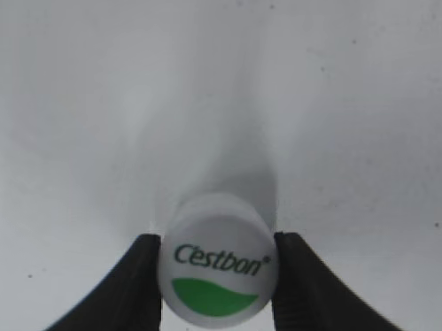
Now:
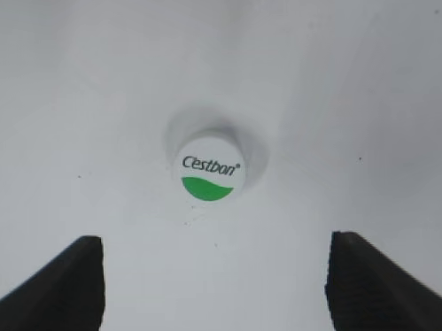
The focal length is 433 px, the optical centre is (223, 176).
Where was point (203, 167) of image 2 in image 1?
[209, 263]
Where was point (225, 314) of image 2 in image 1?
out of view
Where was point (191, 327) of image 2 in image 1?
out of view
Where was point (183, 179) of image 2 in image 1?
[175, 283]
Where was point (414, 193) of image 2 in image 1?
out of view
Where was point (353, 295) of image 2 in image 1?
on the gripper
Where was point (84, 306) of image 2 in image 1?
on the gripper
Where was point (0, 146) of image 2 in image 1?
out of view
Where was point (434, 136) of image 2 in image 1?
out of view
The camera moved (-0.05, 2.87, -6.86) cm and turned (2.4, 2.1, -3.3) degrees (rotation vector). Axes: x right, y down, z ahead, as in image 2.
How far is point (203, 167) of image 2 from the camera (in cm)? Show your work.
In image 1: (209, 263)
Lens distortion: small
With the camera's turn undone = (209, 263) rotated by (-2.4, -2.1, 3.3) degrees = (187, 281)
Disparity in y = 281 - 167 = 114 px
Pixels from centre = 281 - 176 = 105 px
Depth = (focal length * move down - pixels from centre * move ahead) / disparity = (433 * 2.87 - 105 * (-6.86)) / 114 = (1242.71 - (-720.3)) / 114 = 1963.01 / 114 = 17.2 cm
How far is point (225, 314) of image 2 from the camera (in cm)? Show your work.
In image 1: out of view, so can't triangulate
Depth by eye: about 20.4 cm
